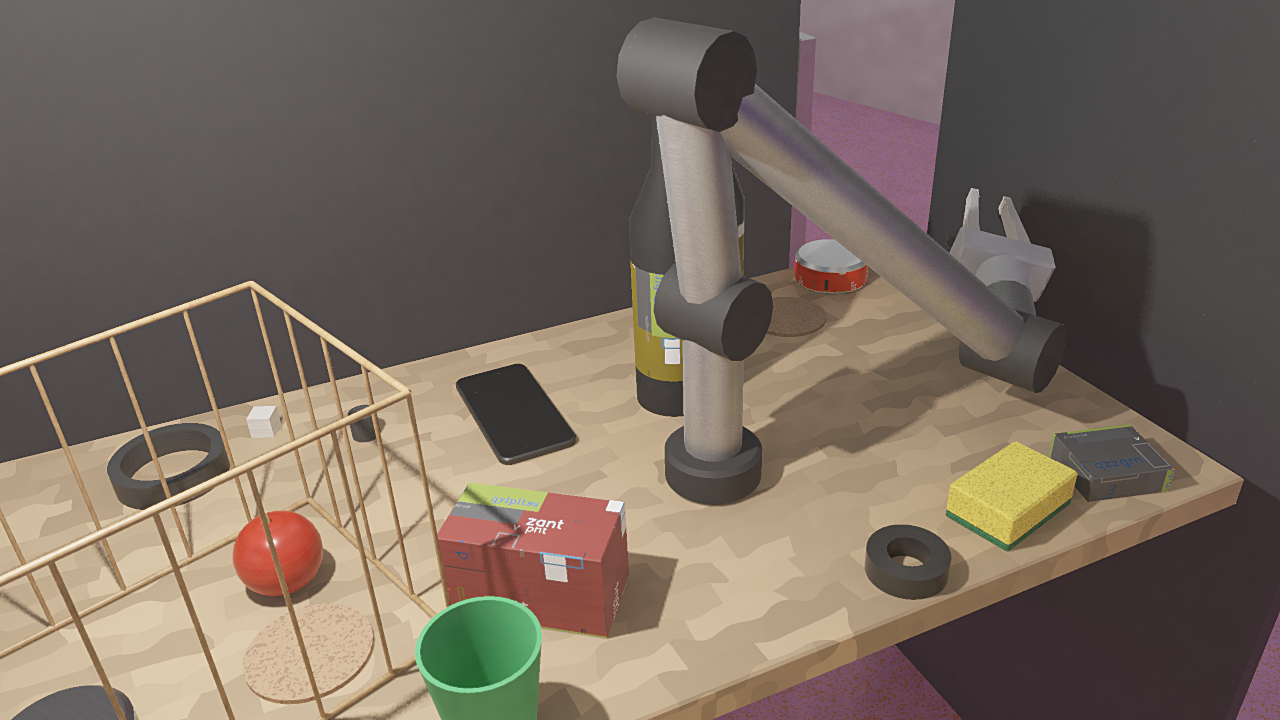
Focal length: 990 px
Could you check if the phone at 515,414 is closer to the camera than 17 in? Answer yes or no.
No.
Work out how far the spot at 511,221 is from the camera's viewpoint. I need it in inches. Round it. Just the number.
49
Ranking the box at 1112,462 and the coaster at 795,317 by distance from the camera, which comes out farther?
coaster
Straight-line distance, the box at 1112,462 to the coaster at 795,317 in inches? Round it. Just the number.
15
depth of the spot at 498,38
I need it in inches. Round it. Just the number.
45
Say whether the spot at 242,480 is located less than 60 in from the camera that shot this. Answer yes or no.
Yes.
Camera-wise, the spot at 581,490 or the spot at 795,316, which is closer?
spot at 581,490
